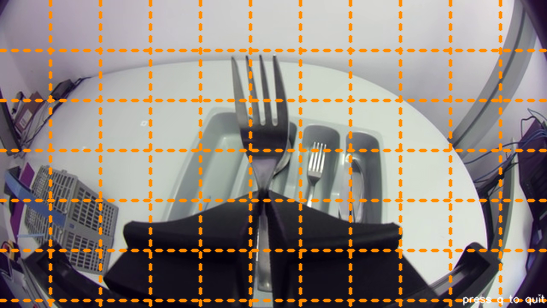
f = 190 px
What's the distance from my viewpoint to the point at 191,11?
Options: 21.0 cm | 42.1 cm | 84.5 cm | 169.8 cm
42.1 cm
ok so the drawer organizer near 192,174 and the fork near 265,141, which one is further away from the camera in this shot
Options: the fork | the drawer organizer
the drawer organizer
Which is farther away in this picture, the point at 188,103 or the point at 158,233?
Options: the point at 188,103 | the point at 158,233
the point at 188,103
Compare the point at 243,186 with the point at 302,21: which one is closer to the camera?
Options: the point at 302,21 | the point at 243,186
the point at 243,186
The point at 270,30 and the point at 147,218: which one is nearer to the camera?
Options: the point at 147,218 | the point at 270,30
the point at 147,218
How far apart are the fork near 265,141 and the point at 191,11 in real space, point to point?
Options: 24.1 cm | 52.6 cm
52.6 cm
